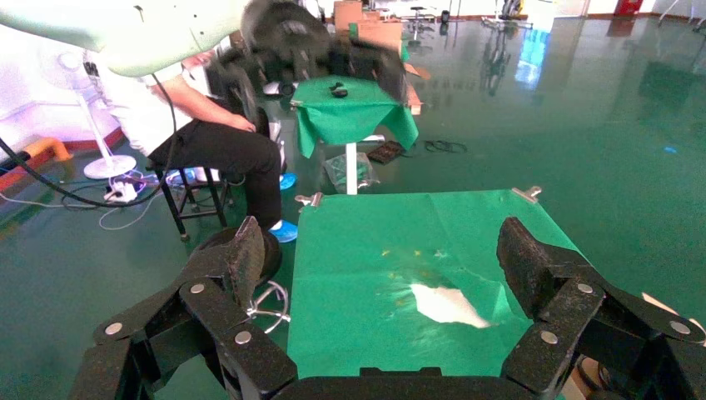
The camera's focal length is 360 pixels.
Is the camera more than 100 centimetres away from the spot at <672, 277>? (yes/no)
Yes.

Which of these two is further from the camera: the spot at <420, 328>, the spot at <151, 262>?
The spot at <151, 262>.

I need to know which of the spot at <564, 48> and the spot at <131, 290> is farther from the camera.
The spot at <564, 48>.

